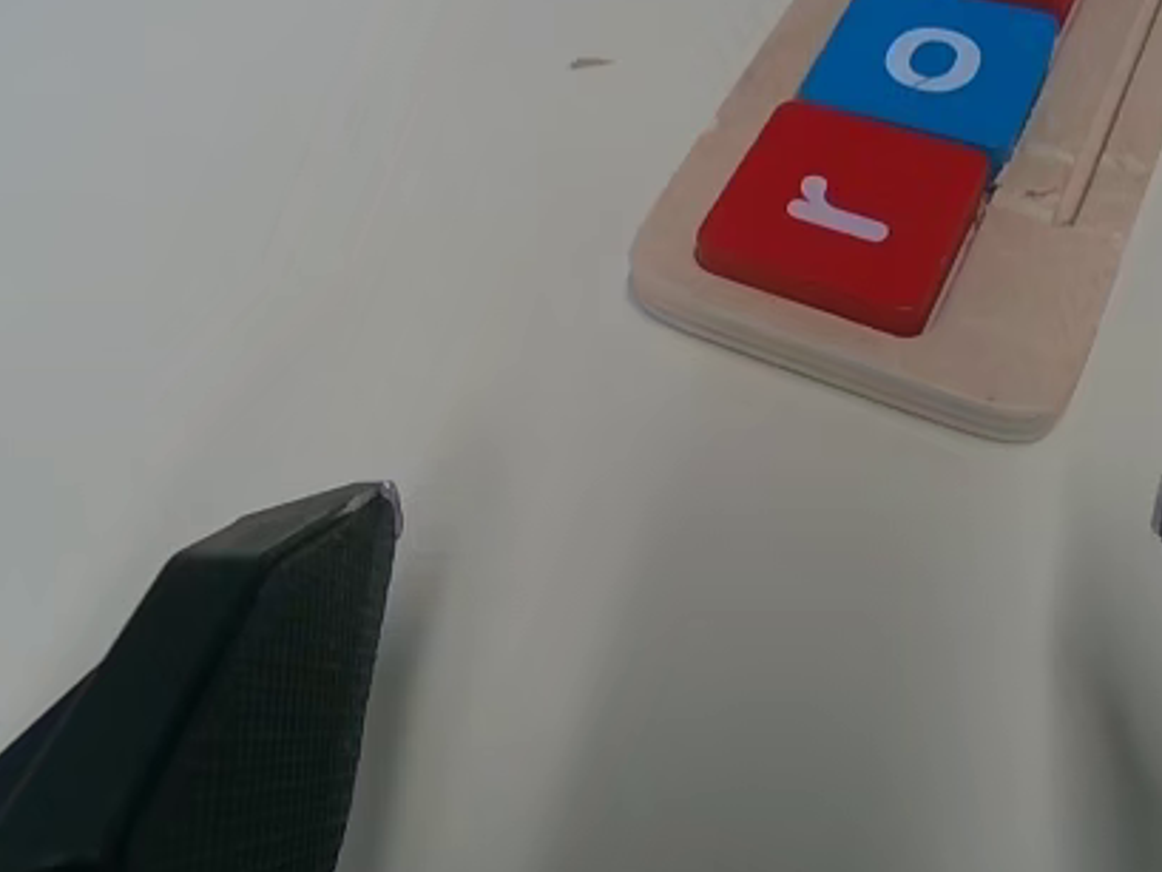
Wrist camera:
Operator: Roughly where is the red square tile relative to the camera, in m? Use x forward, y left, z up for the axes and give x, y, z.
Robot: (0.149, -0.021, 0.027)
